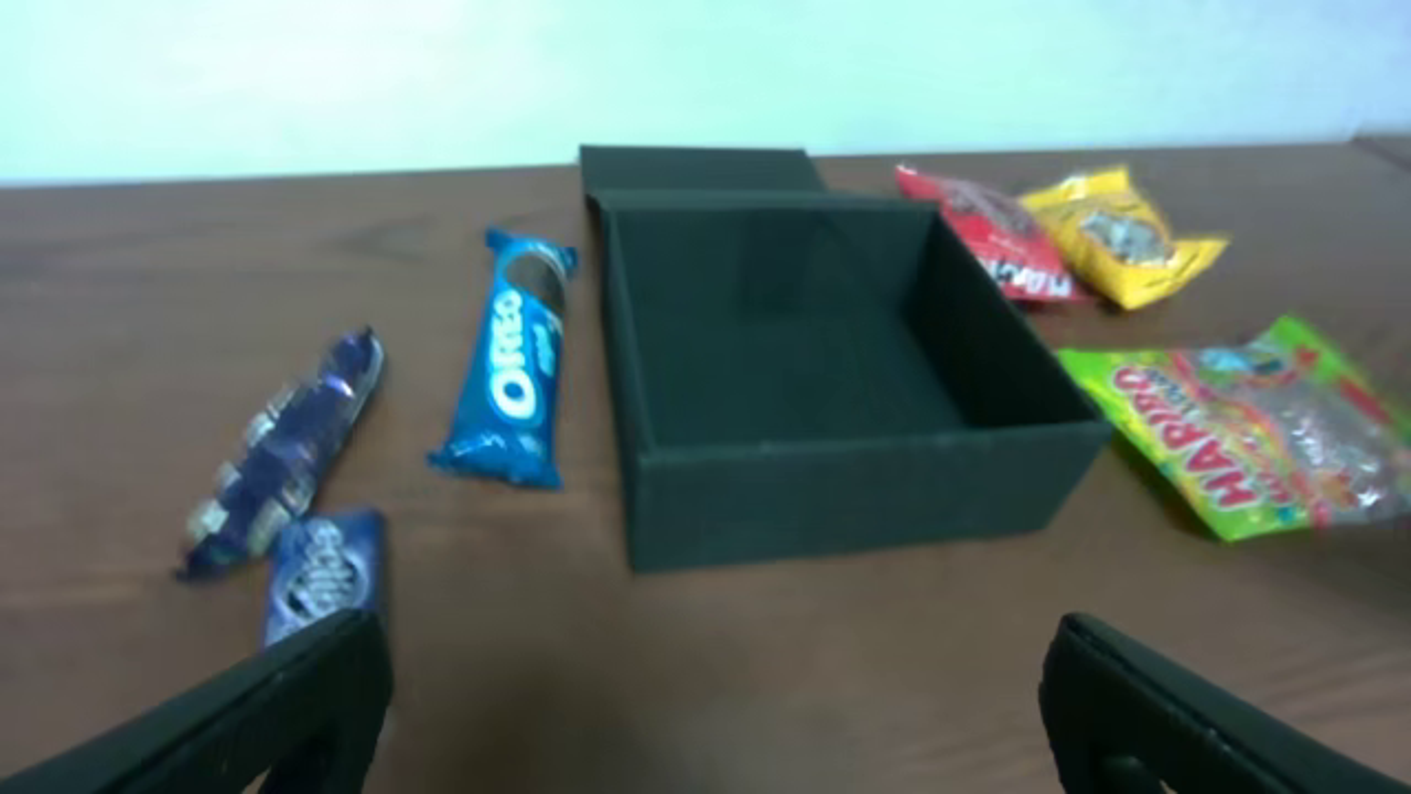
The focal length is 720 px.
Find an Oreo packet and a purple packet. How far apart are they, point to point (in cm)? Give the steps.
Oreo packet: pixel (497, 444), depth: about 31.4 cm
Purple packet: pixel (296, 431), depth: about 31.8 cm
Offset across the image: about 9.2 cm
Depth offset = 31.8 - 31.4 = 0.4 cm
Straight-line distance = sqrt(offset across the image^2 + depth offset^2) = sqrt(9.2^2 + 0.4^2) = 9.2 cm
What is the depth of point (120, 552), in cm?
29.3
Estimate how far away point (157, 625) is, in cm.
27.4
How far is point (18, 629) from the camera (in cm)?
26.7
